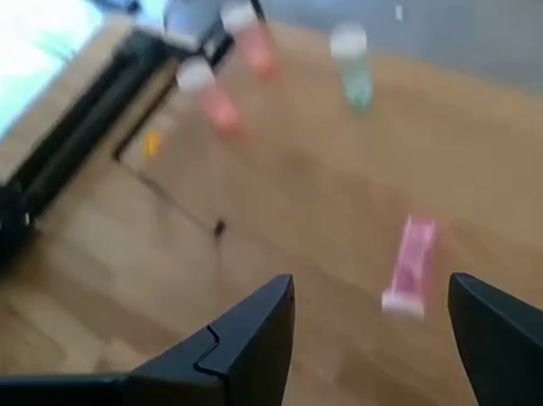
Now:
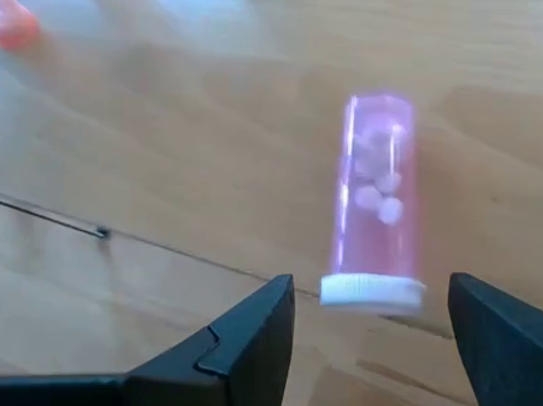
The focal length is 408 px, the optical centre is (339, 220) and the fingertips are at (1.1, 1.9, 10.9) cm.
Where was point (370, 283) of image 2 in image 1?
[404, 301]
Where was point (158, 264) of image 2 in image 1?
[253, 258]
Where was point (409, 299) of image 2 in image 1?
[420, 312]
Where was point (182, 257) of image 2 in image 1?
[275, 259]
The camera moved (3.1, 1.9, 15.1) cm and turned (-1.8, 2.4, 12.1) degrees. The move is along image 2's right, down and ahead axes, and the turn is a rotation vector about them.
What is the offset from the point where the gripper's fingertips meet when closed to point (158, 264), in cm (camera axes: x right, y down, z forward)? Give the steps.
In image 1: (253, 258)
Lens distortion: small
Corrected for the turn = (253, 258) rotated by (1.8, -2.4, -12.1) degrees = (244, 265)
Shift in x = 244 - 158 = 86 px
Pixels from centre = 244 - 339 = -95 px
Depth = (focal length × move right - pixels from centre × move ahead) / shift = (408 × 3.1 - (-95) × 15.1) / 86 = (1264.8 - (-1434.5)) / 86 = 2699.3 / 86 = 31.4 cm
Right of the camera = (x - centre x) × depth / focal length = (158 - 339) × 31.4 / 408 = -13.9 cm
Down from the camera = (y - centre y) × depth / focal length = (264 - 220) × 31.4 / 408 = 3.4 cm
Offset = (right, down, depth) - fingertips = (-13.9, 3.4, 31.4) - (1.1, 1.9, 10.9) = (-15.0, 1.5, 20.5) cm
Between the fingers? no
